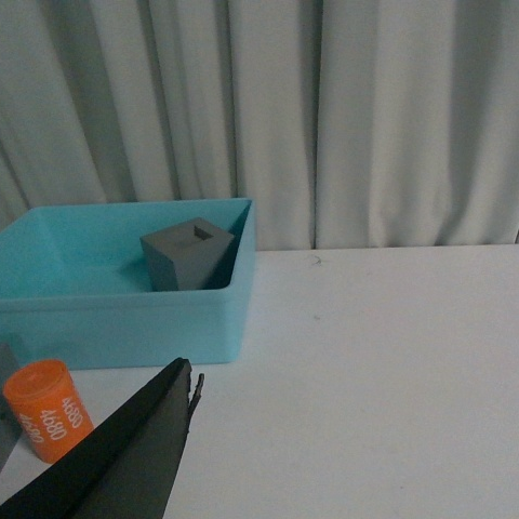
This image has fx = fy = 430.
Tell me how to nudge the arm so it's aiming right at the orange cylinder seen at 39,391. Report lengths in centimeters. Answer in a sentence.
That's 23.4 cm left and 19.7 cm down.
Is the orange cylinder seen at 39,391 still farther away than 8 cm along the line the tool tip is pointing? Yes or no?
yes
